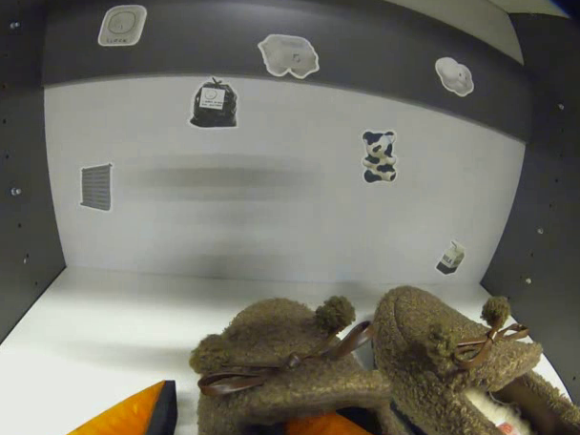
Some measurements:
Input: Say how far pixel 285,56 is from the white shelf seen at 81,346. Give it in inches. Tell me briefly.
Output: Close to 11.0 in.
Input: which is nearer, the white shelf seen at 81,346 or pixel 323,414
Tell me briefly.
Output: It looks like pixel 323,414 is nearer.
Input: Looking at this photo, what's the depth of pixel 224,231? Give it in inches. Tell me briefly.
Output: 9.8 in.
